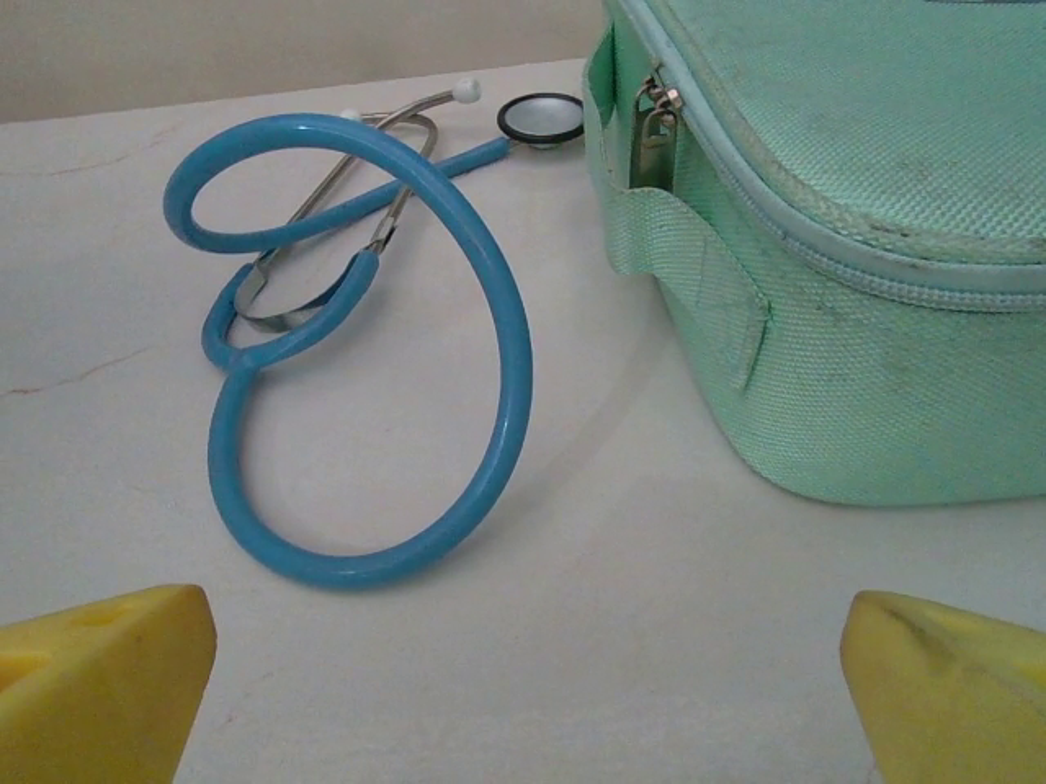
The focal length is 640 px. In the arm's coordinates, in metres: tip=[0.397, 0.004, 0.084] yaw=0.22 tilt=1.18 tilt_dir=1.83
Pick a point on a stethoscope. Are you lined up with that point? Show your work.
Stethoscope: at (352, 567)
Where the gripper would land if lowered straight down: (554, 739)
Offset right in the image ≈ -0.052 m
Offset up in the image ≈ 0.040 m
Image right, in the arm's axes = (cos(yaw), sin(yaw)) = (cos(0.22), sin(0.22)) = (0.976, 0.218)
Image up, in the arm's axes = (-sin(yaw), cos(yaw)) = (-0.218, 0.976)
Move = offset right × image right + offset up × image up = -0.052 × (0.976, 0.218) + 0.040 × (-0.218, 0.976) = (-0.059, 0.028) m
Goal = tip + move = (0.397, 0.004) + (-0.059, 0.028) = (0.338, 0.032) m
Length of the move = √((-0.059)² + 0.028²) = 0.065 m
Lined up (within 0.02 m)? 0.065 ≥ 0.02, so no
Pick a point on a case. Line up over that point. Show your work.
Case: at (850, 294)
Where the gripper would land if lowered straight down: (554, 739)
Offset right in the image ≈ 0.066 m
Offset up in the image ≈ 0.064 m
Image right, in the arm's axes = (cos(yaw), sin(yaw)) = (cos(0.22), sin(0.22)) = (0.976, 0.218)
Image up, in the arm's axes = (-sin(yaw), cos(yaw)) = (-0.218, 0.976)
Move = offset right × image right + offset up × image up = 0.066 × (0.976, 0.218) + 0.064 × (-0.218, 0.976) = (0.050, 0.077) m
Goal = tip + move = (0.397, 0.004) + (0.050, 0.077) = (0.447, 0.081) m
Length of the move = √(0.050² + 0.077²) = 0.092 m
Already lined up (within 0.02 m)? 0.092 ≥ 0.02, so no
